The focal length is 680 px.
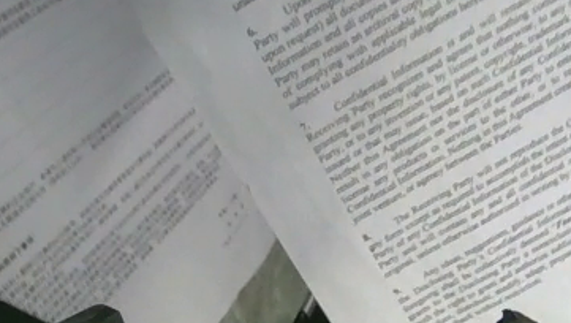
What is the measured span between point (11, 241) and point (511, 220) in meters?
0.22

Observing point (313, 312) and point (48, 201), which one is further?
point (313, 312)

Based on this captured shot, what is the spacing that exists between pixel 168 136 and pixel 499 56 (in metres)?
0.23

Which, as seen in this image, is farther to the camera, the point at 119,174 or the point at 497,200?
the point at 119,174

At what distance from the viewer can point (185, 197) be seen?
0.42m

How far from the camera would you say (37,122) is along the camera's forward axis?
1.092 ft

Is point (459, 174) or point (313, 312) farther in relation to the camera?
point (313, 312)

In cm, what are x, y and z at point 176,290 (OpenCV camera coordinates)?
(-6.6, 7.8, 41.2)

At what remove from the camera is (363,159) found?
0.22 metres

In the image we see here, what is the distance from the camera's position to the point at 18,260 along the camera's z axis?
0.32 metres

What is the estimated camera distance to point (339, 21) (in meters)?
0.21

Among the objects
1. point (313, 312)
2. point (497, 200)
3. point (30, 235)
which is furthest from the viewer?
point (313, 312)

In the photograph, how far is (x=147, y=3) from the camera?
0.20m

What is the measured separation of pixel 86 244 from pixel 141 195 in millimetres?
45

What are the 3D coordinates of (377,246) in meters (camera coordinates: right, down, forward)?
(0.032, 0.029, 0.233)

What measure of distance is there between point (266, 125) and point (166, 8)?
0.04m

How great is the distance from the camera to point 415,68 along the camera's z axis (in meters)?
0.22

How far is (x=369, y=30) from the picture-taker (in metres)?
0.21

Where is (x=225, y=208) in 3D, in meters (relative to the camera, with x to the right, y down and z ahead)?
(-0.039, 0.031, 0.448)

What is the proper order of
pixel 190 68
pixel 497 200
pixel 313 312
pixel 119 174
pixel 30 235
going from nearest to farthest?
pixel 190 68 < pixel 497 200 < pixel 30 235 < pixel 119 174 < pixel 313 312

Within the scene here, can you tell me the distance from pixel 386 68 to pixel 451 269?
0.250ft

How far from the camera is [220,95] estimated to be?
0.21 meters

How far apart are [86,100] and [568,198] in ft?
0.78
